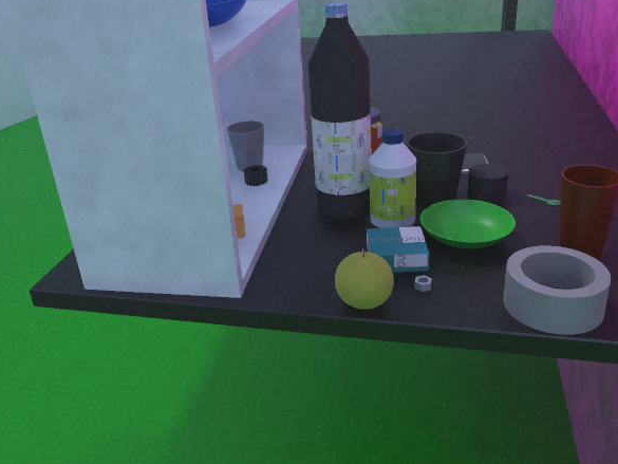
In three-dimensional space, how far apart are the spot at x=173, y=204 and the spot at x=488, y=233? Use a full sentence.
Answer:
Between the spot at x=173, y=204 and the spot at x=488, y=233, the distance is 17.3 inches.
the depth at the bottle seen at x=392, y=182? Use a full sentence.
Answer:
The bottle seen at x=392, y=182 appears at a camera distance of 33.4 inches.
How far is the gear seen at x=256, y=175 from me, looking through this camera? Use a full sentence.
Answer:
Seen from the camera, the gear seen at x=256, y=175 lies at a depth of 39.5 inches.
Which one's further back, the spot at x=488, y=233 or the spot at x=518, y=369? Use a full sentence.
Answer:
From the camera's viewpoint, the farther of the spot at x=488, y=233 and the spot at x=518, y=369 is the spot at x=518, y=369.
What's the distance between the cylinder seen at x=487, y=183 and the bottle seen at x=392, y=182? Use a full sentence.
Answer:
The vector from the cylinder seen at x=487, y=183 to the bottle seen at x=392, y=182 has a length of 6.8 inches.
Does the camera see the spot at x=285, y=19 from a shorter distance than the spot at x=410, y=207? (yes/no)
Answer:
No.
